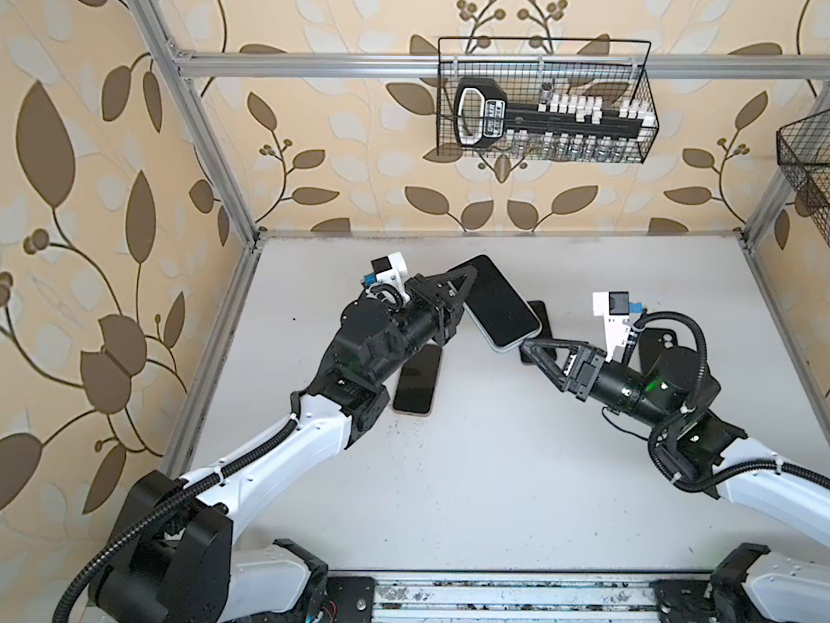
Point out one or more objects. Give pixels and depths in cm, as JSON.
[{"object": "black tool in basket", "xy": [484, 117], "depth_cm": 85.2}]
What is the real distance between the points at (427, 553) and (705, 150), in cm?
93.4
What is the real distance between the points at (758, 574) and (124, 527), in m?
0.673
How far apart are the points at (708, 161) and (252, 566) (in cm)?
106.9
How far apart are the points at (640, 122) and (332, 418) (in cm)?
64.7
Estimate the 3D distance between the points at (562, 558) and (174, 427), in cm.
73.0
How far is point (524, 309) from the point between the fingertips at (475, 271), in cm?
9.1
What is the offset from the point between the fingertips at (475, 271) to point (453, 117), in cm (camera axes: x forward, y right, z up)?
10.8, -3.3, 25.5
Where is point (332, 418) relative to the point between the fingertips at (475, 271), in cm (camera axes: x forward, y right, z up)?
-17.6, -15.8, -16.5
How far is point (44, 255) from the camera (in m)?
0.683
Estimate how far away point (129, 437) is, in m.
0.854
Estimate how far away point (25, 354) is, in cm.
65.1
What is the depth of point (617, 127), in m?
0.833
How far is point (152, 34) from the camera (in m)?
0.877
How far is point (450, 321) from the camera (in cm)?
70.1
